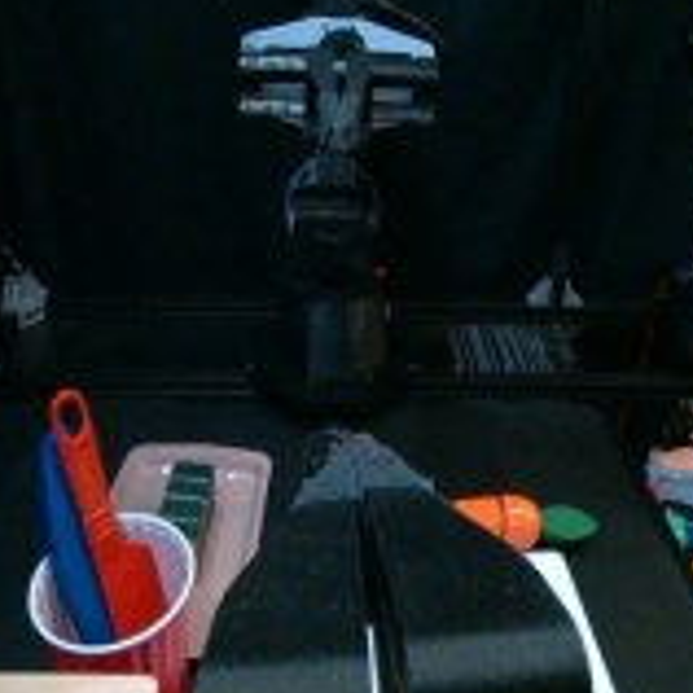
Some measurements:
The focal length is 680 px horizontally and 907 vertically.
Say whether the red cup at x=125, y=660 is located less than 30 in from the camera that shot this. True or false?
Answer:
True.
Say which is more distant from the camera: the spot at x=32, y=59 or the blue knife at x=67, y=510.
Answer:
The spot at x=32, y=59.
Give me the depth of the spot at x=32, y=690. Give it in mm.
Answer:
324 mm.
